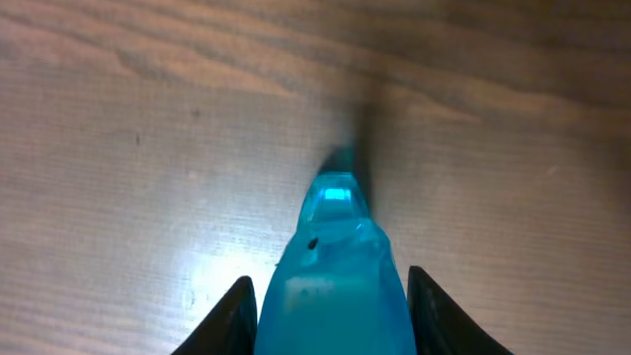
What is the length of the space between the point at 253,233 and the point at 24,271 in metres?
0.145

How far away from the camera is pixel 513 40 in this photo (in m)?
0.190

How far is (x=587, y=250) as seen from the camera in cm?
20.3

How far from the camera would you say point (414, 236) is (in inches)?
8.08

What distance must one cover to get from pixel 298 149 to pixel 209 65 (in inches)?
2.71

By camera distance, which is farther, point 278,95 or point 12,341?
point 12,341

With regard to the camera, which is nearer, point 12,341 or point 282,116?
point 282,116

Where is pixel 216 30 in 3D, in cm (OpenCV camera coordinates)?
(-5.6, -8.3, 19.5)

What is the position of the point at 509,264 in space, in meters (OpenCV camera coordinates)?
(0.117, 0.053, 0.205)

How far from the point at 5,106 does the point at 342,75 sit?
0.197 metres

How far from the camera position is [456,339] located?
63 millimetres

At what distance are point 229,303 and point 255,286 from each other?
0.459 feet

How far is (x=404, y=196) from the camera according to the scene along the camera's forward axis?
0.665ft

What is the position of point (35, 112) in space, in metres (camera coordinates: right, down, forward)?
(-0.163, -0.038, 0.204)

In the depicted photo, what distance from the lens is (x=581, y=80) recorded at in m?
0.191

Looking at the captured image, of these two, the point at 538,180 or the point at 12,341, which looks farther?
the point at 12,341

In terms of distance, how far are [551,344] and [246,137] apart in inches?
8.91

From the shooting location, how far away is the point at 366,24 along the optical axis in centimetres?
19.2

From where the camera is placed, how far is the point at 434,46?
192mm

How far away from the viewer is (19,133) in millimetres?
206

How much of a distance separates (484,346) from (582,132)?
19.2 cm
